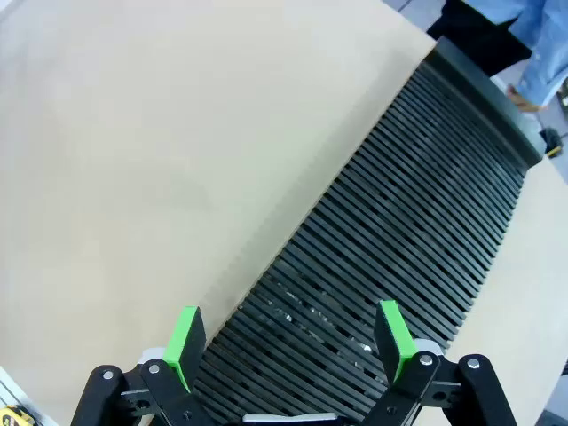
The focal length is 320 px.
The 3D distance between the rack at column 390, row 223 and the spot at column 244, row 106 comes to 165 millimeters.
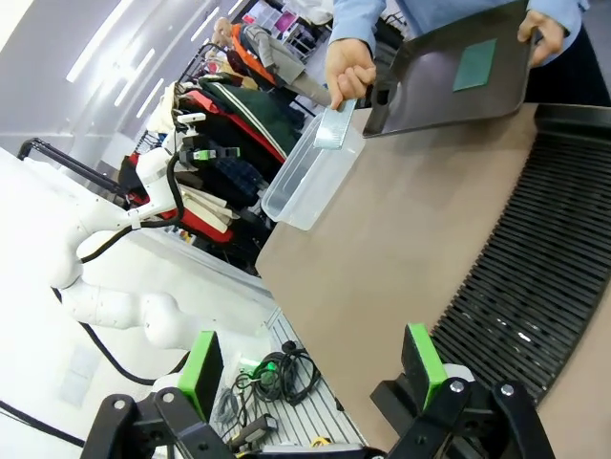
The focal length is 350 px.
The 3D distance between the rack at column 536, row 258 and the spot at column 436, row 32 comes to 538 millimeters.
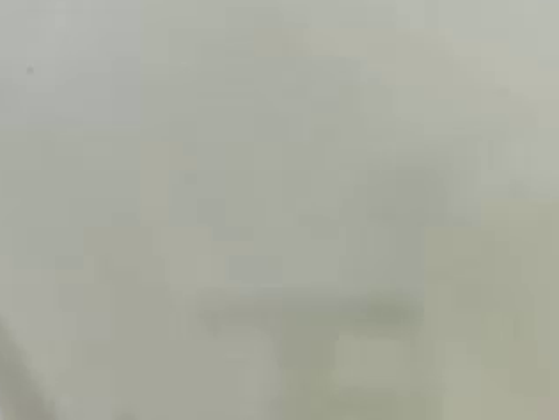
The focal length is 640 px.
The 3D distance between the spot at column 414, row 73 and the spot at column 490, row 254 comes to 81 millimeters.
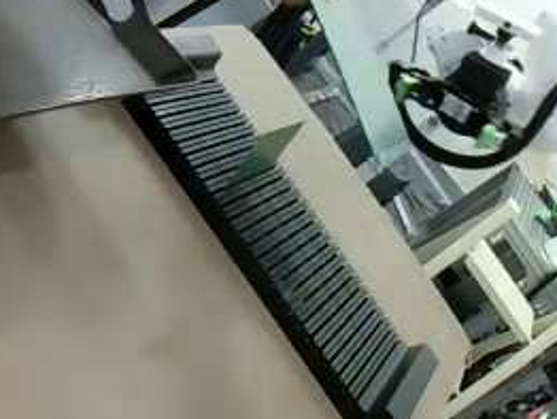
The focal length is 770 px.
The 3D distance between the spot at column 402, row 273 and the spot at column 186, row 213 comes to 419 millimeters.
